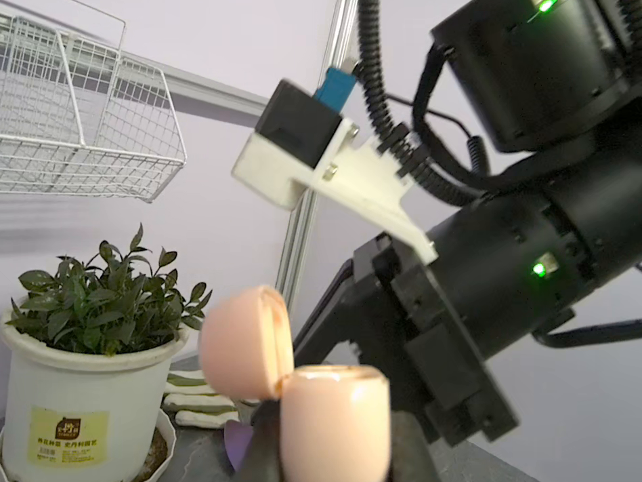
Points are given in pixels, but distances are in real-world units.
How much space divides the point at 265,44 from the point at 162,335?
468mm

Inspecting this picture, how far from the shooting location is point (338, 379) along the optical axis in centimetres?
8.2

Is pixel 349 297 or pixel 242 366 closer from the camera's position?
pixel 242 366

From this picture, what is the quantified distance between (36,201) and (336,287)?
447 mm

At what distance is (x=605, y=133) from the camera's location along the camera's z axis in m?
0.179

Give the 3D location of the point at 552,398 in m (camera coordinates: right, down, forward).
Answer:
(0.350, 0.218, 0.714)

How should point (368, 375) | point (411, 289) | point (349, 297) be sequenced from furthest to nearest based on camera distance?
point (349, 297)
point (411, 289)
point (368, 375)

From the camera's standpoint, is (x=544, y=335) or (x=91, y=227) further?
(x=91, y=227)

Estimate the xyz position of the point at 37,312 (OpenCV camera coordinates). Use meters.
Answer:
(-0.252, 0.057, 0.419)

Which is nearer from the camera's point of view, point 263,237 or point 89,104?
point 89,104

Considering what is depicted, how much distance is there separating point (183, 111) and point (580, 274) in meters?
0.578

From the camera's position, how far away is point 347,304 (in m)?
0.183

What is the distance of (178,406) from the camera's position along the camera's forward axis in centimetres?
59.3

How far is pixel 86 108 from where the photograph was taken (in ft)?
1.679

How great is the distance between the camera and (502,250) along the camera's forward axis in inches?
7.06

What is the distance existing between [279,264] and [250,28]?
0.433 metres

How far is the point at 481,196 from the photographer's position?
0.199 metres

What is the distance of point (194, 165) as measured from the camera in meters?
0.684

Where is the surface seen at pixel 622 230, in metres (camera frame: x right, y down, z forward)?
(0.114, -0.004, 0.172)

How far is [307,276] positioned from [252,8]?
19.13 inches

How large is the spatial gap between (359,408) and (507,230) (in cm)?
12.4

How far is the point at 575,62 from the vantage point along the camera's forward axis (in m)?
0.155

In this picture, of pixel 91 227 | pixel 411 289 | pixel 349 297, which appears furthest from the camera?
pixel 91 227
